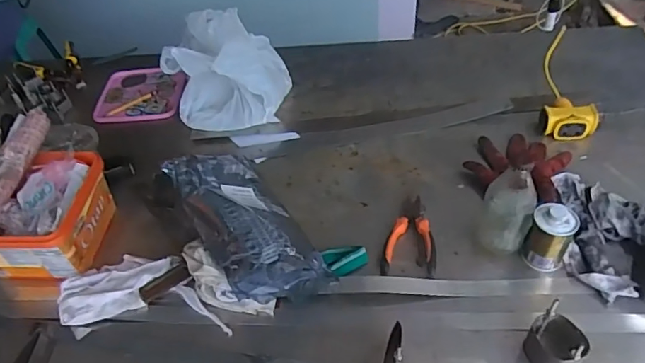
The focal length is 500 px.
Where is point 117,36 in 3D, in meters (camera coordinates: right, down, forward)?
(-0.796, -0.561, 1.873)

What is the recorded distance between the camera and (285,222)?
0.796 metres

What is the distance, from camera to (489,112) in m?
0.981

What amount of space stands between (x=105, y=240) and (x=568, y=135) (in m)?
0.837

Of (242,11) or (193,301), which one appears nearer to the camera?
(193,301)

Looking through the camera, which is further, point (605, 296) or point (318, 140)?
point (318, 140)

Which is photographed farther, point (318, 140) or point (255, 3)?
point (255, 3)

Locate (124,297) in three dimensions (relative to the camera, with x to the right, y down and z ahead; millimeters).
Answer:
(-294, 172, 720)

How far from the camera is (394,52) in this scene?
116.9 cm

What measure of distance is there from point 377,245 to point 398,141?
254 millimetres

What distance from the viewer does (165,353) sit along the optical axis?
2.200 feet

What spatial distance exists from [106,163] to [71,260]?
0.244 m

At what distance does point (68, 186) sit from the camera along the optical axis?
29.55 inches

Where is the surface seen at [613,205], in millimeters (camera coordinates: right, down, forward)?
(436, 36, 786)

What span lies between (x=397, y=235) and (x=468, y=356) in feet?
0.669

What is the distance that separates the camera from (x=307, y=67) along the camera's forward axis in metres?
1.153

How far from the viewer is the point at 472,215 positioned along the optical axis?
2.714ft

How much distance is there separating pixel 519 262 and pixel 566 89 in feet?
1.546

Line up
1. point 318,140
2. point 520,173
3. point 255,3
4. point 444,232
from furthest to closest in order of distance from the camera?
point 255,3 > point 318,140 > point 444,232 > point 520,173

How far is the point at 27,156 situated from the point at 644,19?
2657 mm

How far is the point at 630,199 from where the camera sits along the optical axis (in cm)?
84.6

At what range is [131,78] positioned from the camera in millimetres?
1142

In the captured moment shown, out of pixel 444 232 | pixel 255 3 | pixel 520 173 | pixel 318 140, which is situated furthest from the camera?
pixel 255 3
